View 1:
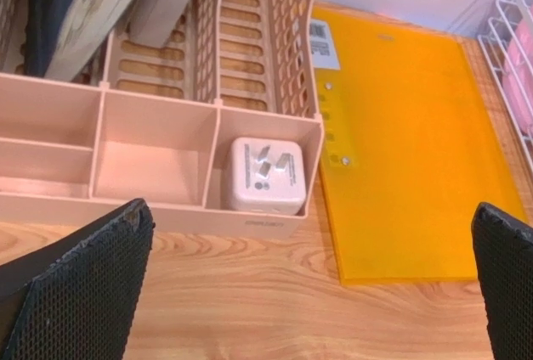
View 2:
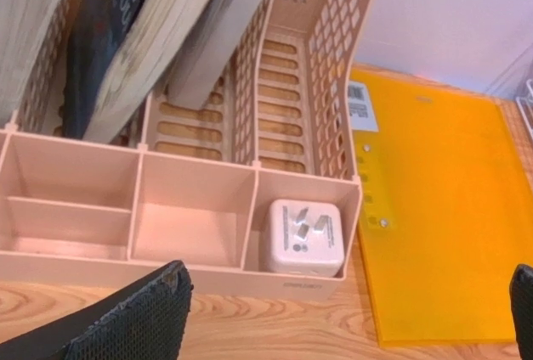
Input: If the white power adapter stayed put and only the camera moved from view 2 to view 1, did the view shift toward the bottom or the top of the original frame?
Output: The bottom.
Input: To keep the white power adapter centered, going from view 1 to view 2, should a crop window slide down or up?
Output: Down.
